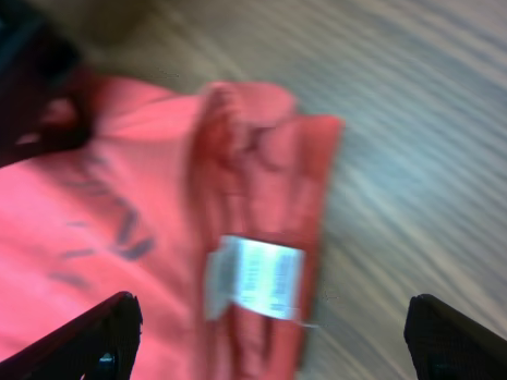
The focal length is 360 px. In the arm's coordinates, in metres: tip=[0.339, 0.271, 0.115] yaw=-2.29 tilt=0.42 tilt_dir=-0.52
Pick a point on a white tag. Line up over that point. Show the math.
White tag: at (269, 264)
Where the gripper would land: (290, 238)
Gap right in the image: about -0.011 m
Gap up in the image: about -0.012 m
Image right, in the arm's axes = (cos(yaw), sin(yaw)) = (cos(-2.29), sin(-2.29)) = (-0.659, -0.752)
Image up, in the arm's axes = (-sin(yaw), cos(yaw)) = (0.752, -0.659)
Move = gap right * image right + gap up * image up = -0.011 * (-0.659, -0.752) + (-0.012) * (0.752, -0.659) = (-0.002, 0.016) m
Target = tip + move = (0.339, 0.271) + (-0.002, 0.016) = (0.337, 0.287) m
Distance to move = sqrt((-0.002)^2 + 0.016^2) = 0.016 m
Already lined up (within 0.02 m)? 0.016 < 0.02, so yes
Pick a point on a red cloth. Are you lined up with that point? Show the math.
Red cloth: at (95, 221)
Where the gripper would land: (290, 238)
Gap right in the image: about -0.102 m
Gap up in the image: about 0.012 m
Image right, in the arm's axes = (cos(yaw), sin(yaw)) = (cos(-2.29), sin(-2.29)) = (-0.659, -0.752)
Image up, in the arm's axes = (-sin(yaw), cos(yaw)) = (0.752, -0.659)
Move = gap right * image right + gap up * image up = -0.102 * (-0.659, -0.752) + 0.012 * (0.752, -0.659) = (0.076, 0.069) m
Target = tip + move = (0.339, 0.271) + (0.076, 0.069) = (0.415, 0.340) m
Distance to move = sqrt(0.076^2 + 0.069^2) = 0.103 m
Lined up (within 0.02 m)? 0.103 >= 0.02, so no
